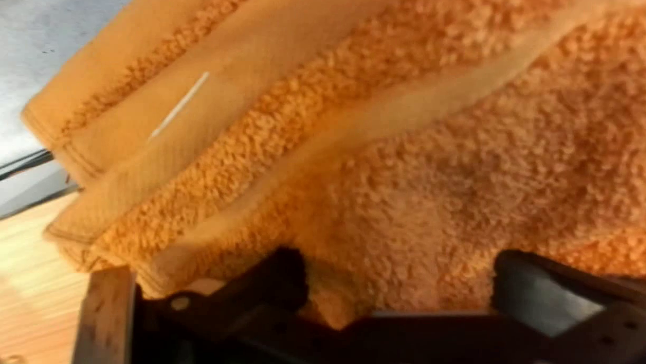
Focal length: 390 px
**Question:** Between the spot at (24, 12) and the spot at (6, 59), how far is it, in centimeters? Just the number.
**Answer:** 9.7

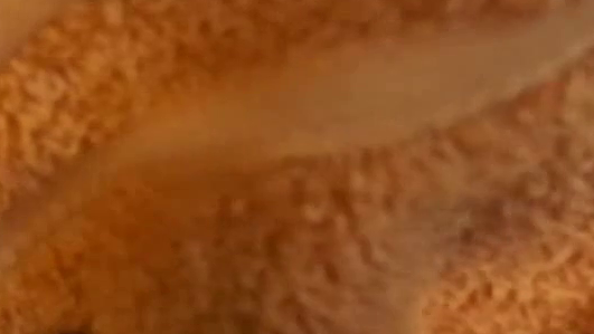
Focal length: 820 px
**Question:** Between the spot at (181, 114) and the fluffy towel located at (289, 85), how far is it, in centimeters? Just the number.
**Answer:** 1.5

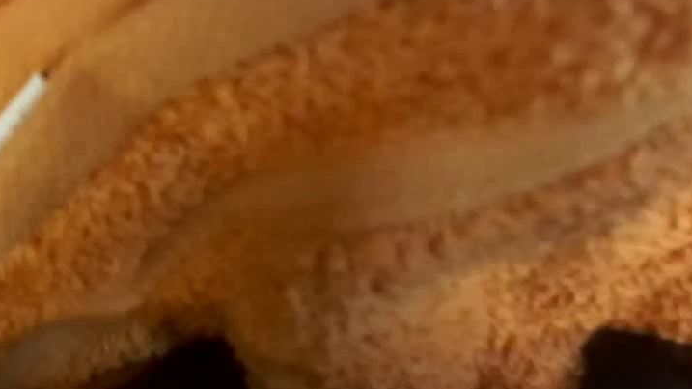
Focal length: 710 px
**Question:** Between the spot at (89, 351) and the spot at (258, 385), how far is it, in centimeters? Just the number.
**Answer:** 2.9

